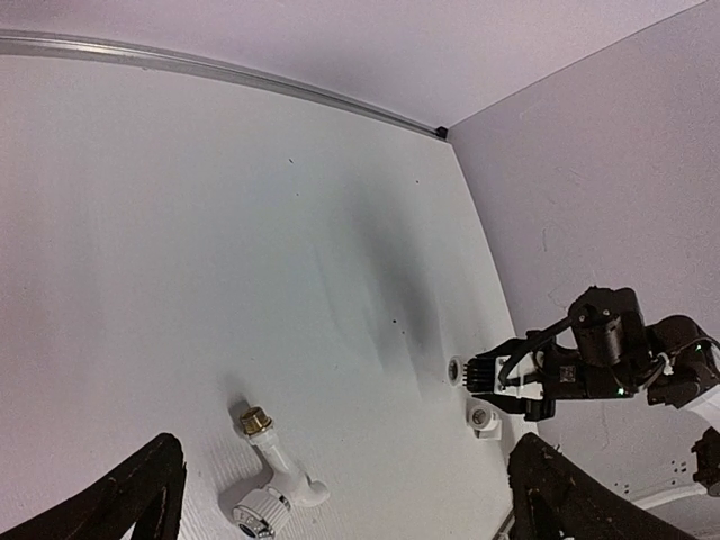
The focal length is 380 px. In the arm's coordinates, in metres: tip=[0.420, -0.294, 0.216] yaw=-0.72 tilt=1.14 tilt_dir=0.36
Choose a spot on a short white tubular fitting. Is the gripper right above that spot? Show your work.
Short white tubular fitting: pixel (261, 514)
Where the gripper would land: (140, 435)
Error right in the picture ≈ 0.085 m
Error up in the picture ≈ -0.051 m
Picture right, in the arm's axes = (cos(yaw), sin(yaw)) = (cos(-0.72), sin(-0.72)) = (0.752, -0.659)
Picture up, in the arm's axes = (-sin(yaw), cos(yaw)) = (0.659, 0.752)
Move = error right × picture right + error up × picture up = 0.085 × (0.752, -0.659) + (-0.051) × (0.659, 0.752) = (0.030, -0.094) m
Target = tip + move = (0.420, -0.294) + (0.030, -0.094) = (0.450, -0.388) m
Distance to move = √(0.030² + (-0.094)²) = 0.099 m
Lined up (within 0.02 m)? 0.099 ≥ 0.02, so no
